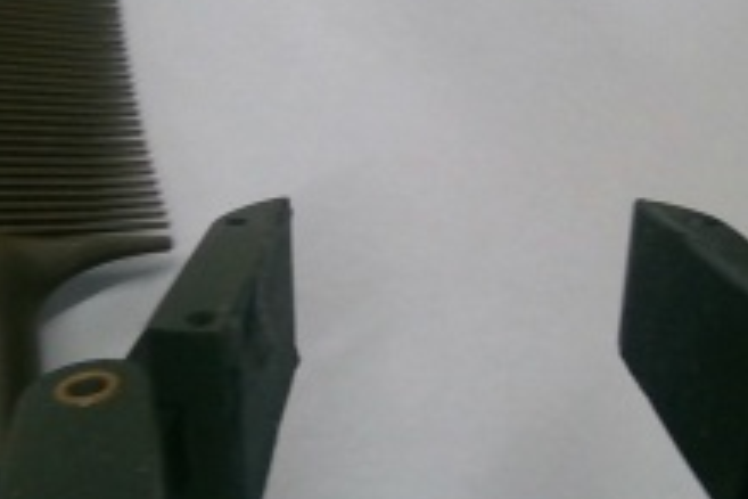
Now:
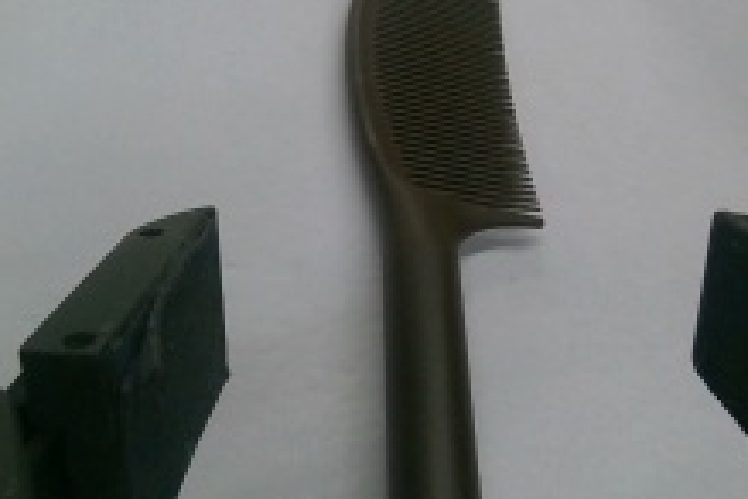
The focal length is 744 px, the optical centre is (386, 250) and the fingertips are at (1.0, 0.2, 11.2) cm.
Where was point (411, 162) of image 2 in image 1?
out of view
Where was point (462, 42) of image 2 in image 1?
out of view
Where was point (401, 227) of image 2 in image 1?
out of view
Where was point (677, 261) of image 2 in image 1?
[361, 255]
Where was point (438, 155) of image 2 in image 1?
[8, 172]
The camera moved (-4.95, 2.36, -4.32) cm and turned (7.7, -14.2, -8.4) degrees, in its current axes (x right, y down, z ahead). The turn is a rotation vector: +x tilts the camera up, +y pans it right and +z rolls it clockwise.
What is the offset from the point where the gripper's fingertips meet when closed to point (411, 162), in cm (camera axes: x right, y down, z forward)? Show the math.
In image 1: out of view, so can't triangulate
Depth by eye: about 19.9 cm
Right of the camera = (x - centre x) * depth / focal length = (411 - 386) * 19.9 / 744 = 0.7 cm
Down from the camera = (y - centre y) * depth / focal length = (162 - 250) * 19.9 / 744 = -2.4 cm
Offset = (right, down, depth) - fingertips = (0.7, -2.4, 19.9) - (1.0, 0.2, 11.2) = (-0.3, -2.6, 8.7) cm
Is that point where the fingertips would close? no
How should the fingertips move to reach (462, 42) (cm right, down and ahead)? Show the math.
In image 1: out of view, so can't triangulate
Depth by eye: about 23.8 cm
Right of the camera = (x - centre x) * depth / focal length = (462 - 386) * 23.8 / 744 = 2.4 cm
Down from the camera = (y - centre y) * depth / focal length = (42 - 250) * 23.8 / 744 = -6.7 cm
Offset = (right, down, depth) - fingertips = (2.4, -6.7, 23.8) - (1.0, 0.2, 11.2) = (1.4, -6.9, 12.6) cm
Is that point where the fingertips would close? no
